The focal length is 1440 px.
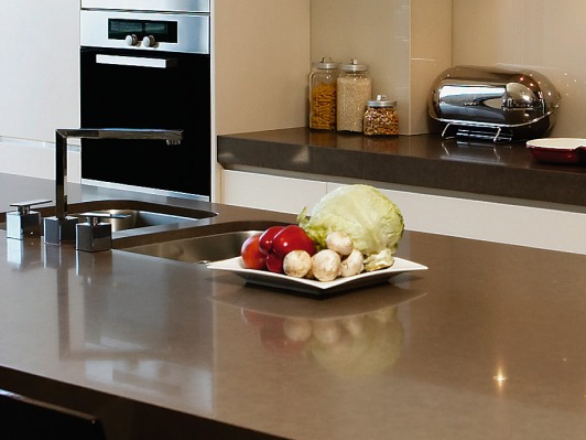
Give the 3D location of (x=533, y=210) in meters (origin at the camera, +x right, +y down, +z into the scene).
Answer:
(0.61, -0.02, 3.64)

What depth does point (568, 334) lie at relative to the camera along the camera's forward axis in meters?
1.81

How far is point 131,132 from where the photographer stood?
2489mm

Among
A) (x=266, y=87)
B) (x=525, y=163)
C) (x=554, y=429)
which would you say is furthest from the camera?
(x=266, y=87)

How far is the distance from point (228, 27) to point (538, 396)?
119 inches

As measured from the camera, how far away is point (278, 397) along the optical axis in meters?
1.54

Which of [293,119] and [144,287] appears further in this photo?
[293,119]

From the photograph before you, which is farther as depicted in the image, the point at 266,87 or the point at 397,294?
the point at 266,87

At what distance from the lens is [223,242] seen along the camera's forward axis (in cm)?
268

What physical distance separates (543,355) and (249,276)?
60 cm

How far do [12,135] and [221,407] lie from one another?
3683 mm

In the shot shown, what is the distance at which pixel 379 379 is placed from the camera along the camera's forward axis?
160cm

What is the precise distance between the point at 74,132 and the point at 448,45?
89.0 inches

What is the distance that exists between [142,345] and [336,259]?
0.39 metres

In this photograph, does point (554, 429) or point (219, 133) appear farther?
point (219, 133)

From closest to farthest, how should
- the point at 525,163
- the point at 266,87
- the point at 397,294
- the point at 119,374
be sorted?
1. the point at 119,374
2. the point at 397,294
3. the point at 525,163
4. the point at 266,87

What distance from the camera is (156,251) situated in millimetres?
2584

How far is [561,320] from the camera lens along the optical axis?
1895 millimetres

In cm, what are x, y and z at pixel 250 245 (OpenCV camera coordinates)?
(-6, 4, 219)

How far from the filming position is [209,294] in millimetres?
2108

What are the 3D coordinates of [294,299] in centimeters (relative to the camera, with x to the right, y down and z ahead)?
(0, 11, 209)

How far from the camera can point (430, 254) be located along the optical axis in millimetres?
2434

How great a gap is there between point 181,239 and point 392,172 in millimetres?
1399
